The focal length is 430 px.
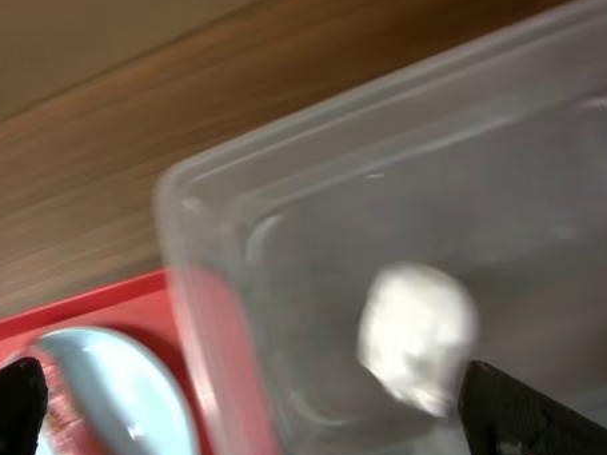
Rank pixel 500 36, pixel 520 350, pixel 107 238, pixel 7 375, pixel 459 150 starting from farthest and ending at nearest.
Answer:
pixel 107 238, pixel 459 150, pixel 520 350, pixel 500 36, pixel 7 375

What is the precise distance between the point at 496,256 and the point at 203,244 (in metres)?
0.188

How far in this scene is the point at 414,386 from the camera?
10.17 inches

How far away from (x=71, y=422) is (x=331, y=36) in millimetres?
346

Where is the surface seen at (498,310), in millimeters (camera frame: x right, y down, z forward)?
(121, 52, 289)

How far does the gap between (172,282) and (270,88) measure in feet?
0.624

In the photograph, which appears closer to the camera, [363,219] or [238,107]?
[363,219]

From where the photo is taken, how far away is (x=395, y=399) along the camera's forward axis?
0.930 feet

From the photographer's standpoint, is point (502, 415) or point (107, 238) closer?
point (502, 415)

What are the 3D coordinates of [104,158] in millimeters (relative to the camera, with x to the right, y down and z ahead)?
(-169, -59, 350)

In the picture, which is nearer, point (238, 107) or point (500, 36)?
point (500, 36)

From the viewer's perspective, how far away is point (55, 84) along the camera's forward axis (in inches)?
14.23

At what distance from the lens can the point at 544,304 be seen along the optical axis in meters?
0.286

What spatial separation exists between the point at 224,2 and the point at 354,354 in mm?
296

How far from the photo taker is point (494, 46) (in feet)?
0.713

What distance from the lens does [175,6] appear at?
13.69 inches

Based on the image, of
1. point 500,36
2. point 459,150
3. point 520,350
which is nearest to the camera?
point 500,36

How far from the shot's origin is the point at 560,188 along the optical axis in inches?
11.71

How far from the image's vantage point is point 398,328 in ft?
0.875

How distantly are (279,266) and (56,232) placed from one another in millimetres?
194

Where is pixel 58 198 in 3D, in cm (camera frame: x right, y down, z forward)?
(-21.1, -2.5, 34.9)

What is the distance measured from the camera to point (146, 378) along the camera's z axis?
0.959ft

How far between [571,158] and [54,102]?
1.350 ft
